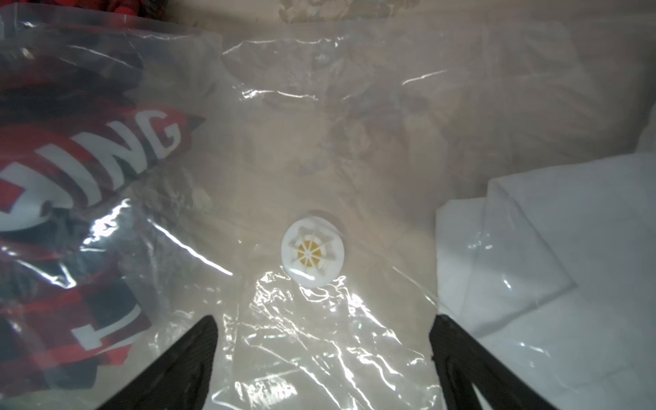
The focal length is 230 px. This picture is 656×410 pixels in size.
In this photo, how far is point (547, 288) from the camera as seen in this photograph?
5.84 inches

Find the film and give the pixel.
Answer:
[89, 169]

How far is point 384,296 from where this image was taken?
18.5 centimetres

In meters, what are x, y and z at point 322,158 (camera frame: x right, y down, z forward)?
(-0.002, -0.036, 0.202)

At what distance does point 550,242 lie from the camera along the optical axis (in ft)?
0.482

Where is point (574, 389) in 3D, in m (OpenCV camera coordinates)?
(0.152, 0.106, 0.140)

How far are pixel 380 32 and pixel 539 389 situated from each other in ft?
0.871

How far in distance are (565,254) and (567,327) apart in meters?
0.043

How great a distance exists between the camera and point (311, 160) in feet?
0.668

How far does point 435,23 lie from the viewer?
184 millimetres

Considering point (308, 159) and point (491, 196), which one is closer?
point (491, 196)

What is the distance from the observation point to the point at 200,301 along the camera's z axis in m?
0.226

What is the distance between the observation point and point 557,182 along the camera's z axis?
14.5 centimetres

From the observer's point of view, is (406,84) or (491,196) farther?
(406,84)

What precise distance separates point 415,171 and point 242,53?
194 millimetres

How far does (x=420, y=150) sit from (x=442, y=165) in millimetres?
20

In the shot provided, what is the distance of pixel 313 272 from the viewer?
0.653 feet

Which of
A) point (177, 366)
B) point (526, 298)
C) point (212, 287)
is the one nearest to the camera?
point (177, 366)
